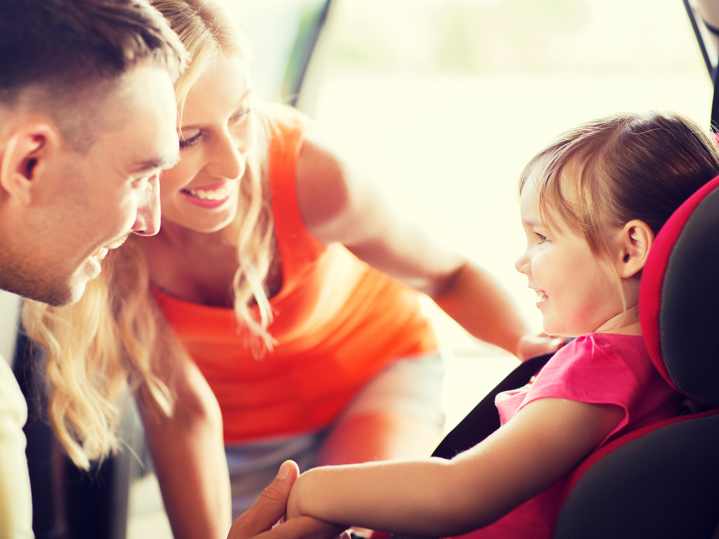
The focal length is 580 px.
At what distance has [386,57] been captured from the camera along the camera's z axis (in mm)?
2477

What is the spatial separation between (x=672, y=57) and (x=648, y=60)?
290 mm

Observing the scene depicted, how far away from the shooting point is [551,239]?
0.64 metres

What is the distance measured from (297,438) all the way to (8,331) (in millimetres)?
542

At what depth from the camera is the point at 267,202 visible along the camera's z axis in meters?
0.95

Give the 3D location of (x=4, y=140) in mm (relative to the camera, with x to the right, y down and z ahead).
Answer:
(-299, -109, 491)

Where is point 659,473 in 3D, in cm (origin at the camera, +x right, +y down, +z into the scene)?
(27, 18, 52)

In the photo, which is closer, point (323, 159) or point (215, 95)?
point (215, 95)

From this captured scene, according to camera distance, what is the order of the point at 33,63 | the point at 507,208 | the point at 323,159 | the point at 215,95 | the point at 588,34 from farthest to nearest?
the point at 588,34
the point at 507,208
the point at 323,159
the point at 215,95
the point at 33,63

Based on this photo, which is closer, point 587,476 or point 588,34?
point 587,476

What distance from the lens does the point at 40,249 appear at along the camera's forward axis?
0.55 m

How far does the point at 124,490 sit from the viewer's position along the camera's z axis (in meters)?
1.04

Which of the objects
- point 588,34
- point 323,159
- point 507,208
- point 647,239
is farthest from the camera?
point 588,34

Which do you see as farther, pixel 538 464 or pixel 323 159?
pixel 323 159

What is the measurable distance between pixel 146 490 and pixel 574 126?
97 cm

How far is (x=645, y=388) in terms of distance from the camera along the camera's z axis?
0.57 m

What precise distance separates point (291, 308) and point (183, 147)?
39cm

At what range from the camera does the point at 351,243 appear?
1.02 meters

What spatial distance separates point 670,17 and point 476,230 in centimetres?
169

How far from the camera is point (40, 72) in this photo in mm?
486

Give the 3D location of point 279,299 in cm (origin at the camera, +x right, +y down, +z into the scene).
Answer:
(-14, 5, 102)

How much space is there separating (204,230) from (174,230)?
0.11 m

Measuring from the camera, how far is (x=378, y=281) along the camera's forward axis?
1.20 metres
